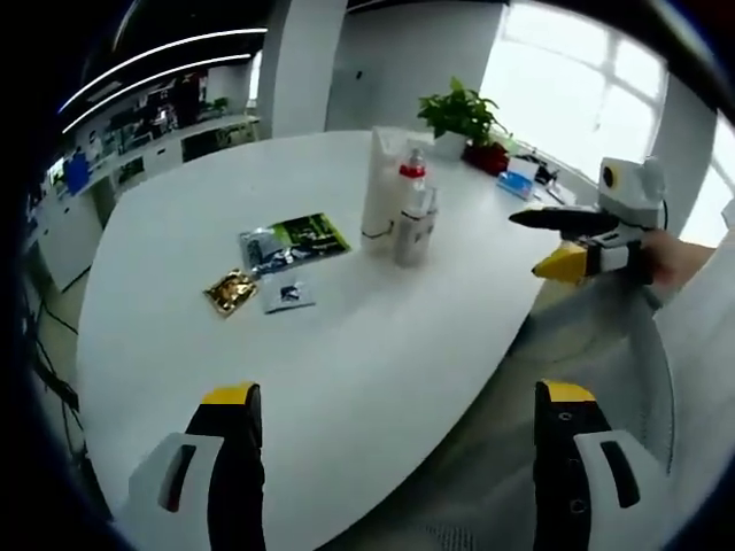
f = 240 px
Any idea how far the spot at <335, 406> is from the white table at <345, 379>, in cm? About 3.0cm
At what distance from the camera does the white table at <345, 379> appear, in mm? About 220mm
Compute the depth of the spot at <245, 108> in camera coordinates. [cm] About 263.1cm
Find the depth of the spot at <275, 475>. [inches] About 5.4in
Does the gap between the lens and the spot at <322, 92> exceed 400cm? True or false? False
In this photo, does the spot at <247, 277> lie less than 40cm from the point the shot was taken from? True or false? True
